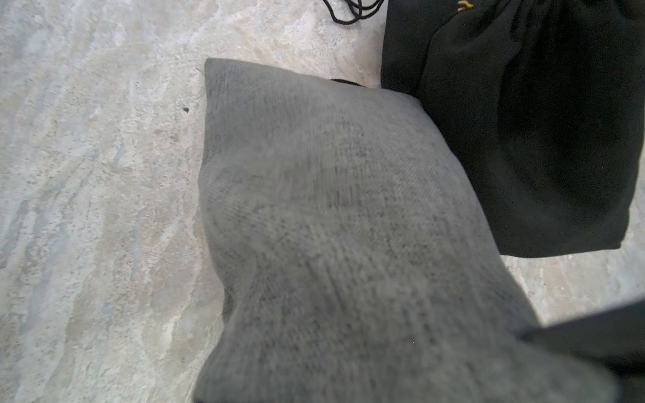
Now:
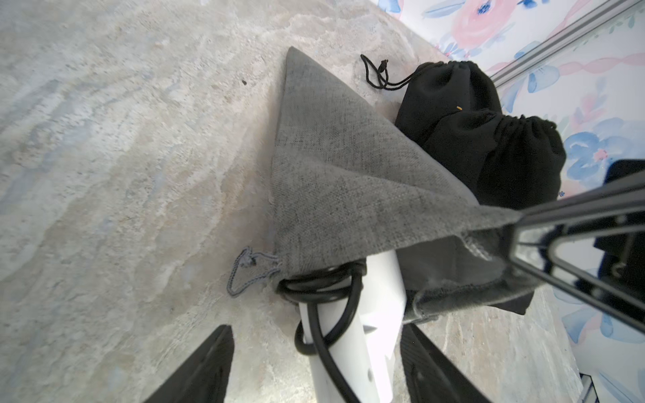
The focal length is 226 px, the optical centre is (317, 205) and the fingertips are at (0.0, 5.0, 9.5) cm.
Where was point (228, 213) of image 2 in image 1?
[208, 255]
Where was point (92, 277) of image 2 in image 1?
[111, 353]
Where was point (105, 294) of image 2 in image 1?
[126, 362]
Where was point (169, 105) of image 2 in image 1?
[121, 174]
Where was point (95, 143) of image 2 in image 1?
[74, 241]
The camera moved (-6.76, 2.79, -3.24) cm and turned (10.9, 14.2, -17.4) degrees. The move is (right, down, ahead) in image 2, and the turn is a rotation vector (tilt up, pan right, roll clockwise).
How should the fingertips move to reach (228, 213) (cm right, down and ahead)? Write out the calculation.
Same point in image 1: (208, 255)
Lens distortion: small
Corrected for the turn = (208, 255) rotated by (-10.9, -14.2, 17.4) degrees = (99, 262)
Shift in x = 99 − 228 = -129 px
Pixels from centre = 99 − 317 = -218 px
Depth = (focal length × move right − pixels from centre × move ahead) ÷ shift = (226 × (-6.76) − (-218) × (-3.24)) ÷ (-129) = (-1527.76 − 706.32) ÷ (-129) = -2234.08 ÷ (-129) = 17.3 cm
Right of the camera = (x − centre x) × depth ÷ focal length = (228 − 317) × 17.3 ÷ 226 = -6.8 cm
Down from the camera = (y − centre y) × depth ÷ focal length = (213 − 205) × 17.3 ÷ 226 = 0.6 cm
Offset = (right, down, depth) − fingertips = (-6.8, 0.6, 17.3) − (0.0, 5.0, 9.5) = (-6.8, -4.4, 7.8) cm
Between the fingers? no
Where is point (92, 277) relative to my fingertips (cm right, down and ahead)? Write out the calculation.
Same point in image 1: (111, 353)
Lens distortion: small
Corrected for the turn = (111, 353) rotated by (-10.9, -14.2, 17.4) degrees = (-157, 378)
Shift in x = -157 − 92 = -249 px
Pixels from centre = -157 − 317 = -474 px
Depth = (focal length × move right − pixels from centre × move ahead) ÷ shift = (226 × (-6.76) − (-474) × (-3.24)) ÷ (-249) = (-1527.76 − 1535.76) ÷ (-249) = -3063.52 ÷ (-249) = 12.3 cm
Right of the camera ≈ -12.3 cm
Down from the camera ≈ 3.7 cm
Offset = (right, down, depth) − fingertips = (-12.3, 3.7, 12.3) − (0.0, 5.0, 9.5) = (-12.3, -1.3, 2.8) cm
Between the fingers? no
